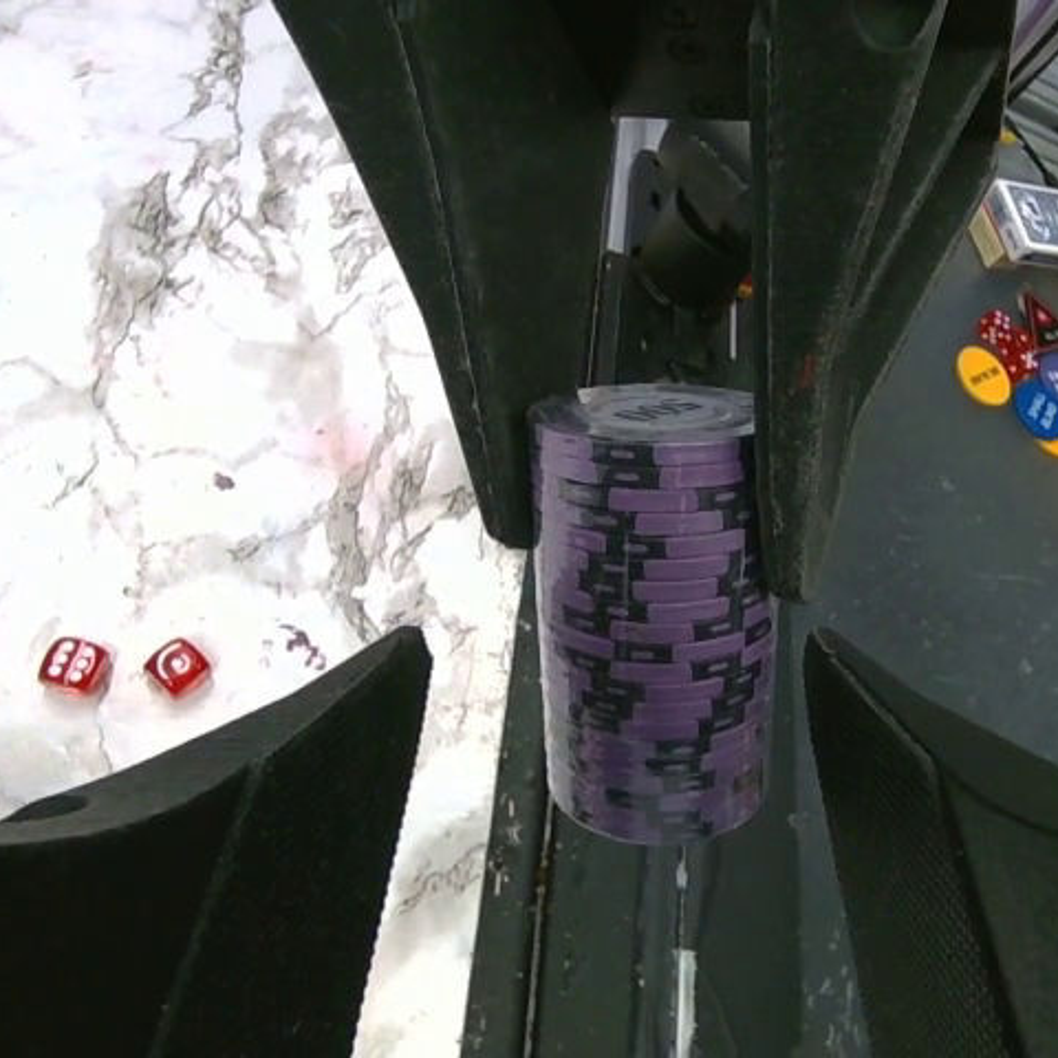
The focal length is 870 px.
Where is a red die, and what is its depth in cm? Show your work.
Location: (76, 666)
Opposite edges: (65, 693), (86, 640)
Span in the image = sqrt((86 - 65)^2 + (693 - 640)^2) = 57 px
Real span ≈ 2.0 cm
Distance from the camera = focal length * real span / span in the image = 870 * 2.0 / 57 = 30.5 cm
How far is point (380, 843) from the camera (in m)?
0.12
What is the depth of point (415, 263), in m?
0.12
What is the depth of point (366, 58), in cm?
10.0
